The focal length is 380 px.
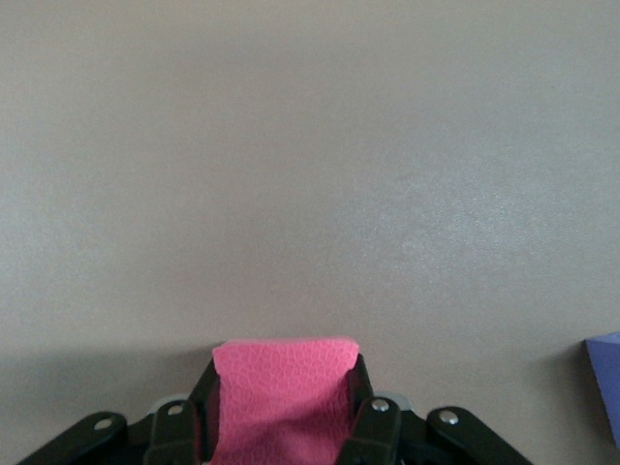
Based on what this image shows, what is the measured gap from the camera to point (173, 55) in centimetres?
23.1

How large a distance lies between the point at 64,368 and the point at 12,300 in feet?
0.160

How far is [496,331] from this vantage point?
209mm

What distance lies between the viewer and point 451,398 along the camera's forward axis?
0.665 ft

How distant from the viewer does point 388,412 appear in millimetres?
111

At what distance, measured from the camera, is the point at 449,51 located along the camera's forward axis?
235mm

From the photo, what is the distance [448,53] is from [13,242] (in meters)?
0.283

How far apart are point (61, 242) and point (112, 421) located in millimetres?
145

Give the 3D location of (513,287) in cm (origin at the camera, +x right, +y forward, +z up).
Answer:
(11.5, 21.3, -3.0)

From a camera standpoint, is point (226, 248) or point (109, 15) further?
point (109, 15)

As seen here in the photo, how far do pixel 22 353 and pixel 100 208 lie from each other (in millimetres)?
88

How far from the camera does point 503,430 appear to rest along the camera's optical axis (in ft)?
0.658

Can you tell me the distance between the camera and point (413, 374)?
204 millimetres

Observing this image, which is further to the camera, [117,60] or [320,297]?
[117,60]

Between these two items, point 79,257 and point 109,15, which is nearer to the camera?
point 79,257

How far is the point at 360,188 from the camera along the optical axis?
22.0cm

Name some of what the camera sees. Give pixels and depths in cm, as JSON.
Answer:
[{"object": "red block", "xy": [281, 387], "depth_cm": 14.5}]

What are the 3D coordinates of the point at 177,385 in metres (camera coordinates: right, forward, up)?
(-0.073, 0.201, -0.082)
